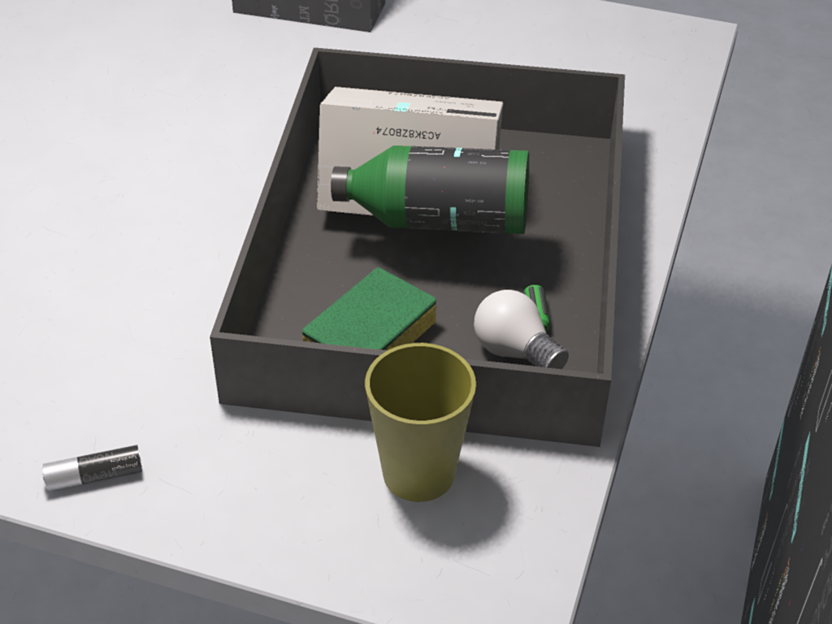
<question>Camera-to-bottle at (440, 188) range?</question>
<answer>The camera is 107.4cm from the bottle at (440, 188).</answer>
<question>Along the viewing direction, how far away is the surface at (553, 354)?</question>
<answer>I'd say 102.2cm.</answer>
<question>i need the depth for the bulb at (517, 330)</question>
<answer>Maybe 103.5cm.</answer>
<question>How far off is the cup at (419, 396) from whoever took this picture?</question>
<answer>The cup at (419, 396) sits about 97.3cm away.</answer>
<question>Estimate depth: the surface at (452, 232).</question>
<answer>Looks like 118.4cm.</answer>
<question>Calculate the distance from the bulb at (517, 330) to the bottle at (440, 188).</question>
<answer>I get 13.5cm.</answer>
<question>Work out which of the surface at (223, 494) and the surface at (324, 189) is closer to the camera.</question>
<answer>Should be the surface at (223, 494).</answer>
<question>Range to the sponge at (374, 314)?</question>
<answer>Depth: 106.1cm.</answer>
